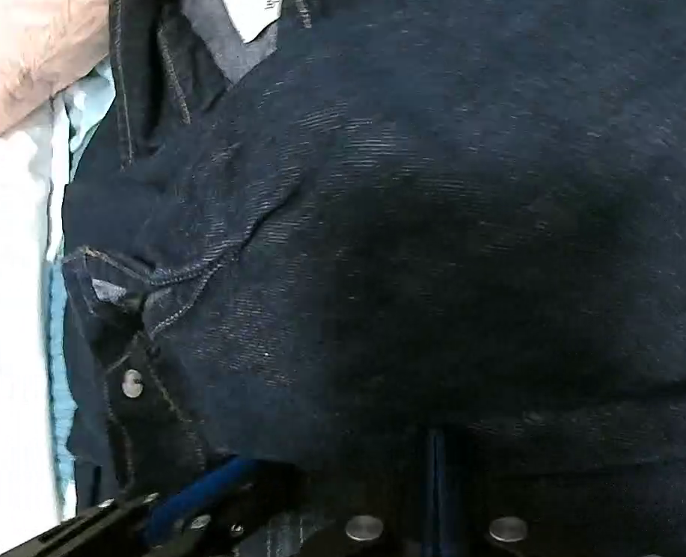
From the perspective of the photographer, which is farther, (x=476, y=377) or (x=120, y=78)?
(x=120, y=78)

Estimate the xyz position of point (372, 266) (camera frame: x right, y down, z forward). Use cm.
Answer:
(0.8, -0.3, 13.3)

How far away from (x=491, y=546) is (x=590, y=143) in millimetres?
96

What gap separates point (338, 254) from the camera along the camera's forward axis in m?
0.139

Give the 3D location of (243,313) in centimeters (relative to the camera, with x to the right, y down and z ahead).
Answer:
(-3.5, 1.2, 15.8)

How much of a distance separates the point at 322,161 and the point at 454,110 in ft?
0.141

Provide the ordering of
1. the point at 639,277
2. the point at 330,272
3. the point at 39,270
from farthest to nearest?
the point at 39,270 > the point at 330,272 > the point at 639,277

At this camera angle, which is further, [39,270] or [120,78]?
[39,270]

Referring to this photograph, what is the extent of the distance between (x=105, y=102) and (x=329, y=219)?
33.5cm

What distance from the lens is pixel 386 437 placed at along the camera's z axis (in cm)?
12.7

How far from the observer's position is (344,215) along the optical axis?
0.449 feet

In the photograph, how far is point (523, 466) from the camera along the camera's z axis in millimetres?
106

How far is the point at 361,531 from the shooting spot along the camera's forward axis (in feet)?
0.250

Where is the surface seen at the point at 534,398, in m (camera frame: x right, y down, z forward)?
(0.048, 0.030, 0.108)

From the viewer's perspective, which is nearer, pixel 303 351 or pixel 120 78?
pixel 303 351

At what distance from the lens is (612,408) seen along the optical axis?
0.317ft

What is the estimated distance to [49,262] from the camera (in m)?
0.370

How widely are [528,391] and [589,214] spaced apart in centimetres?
4.8

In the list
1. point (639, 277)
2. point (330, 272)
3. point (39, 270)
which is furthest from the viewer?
point (39, 270)

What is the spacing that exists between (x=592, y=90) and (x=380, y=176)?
6.3cm

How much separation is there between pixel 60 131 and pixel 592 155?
473 millimetres

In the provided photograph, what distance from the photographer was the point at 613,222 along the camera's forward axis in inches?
3.89

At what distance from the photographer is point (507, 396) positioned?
0.367 ft
